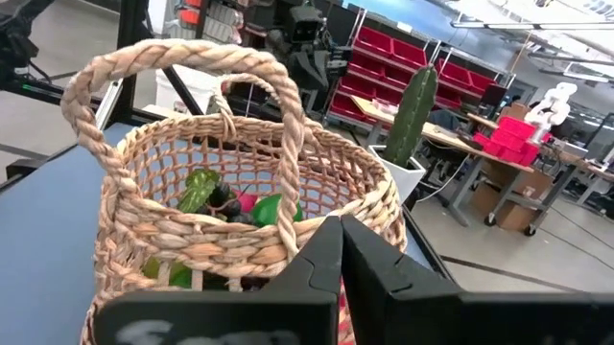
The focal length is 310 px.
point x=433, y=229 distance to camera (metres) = 2.7
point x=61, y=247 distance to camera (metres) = 0.4
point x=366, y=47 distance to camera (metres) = 4.1
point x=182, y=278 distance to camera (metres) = 0.2
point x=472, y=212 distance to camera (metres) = 3.4
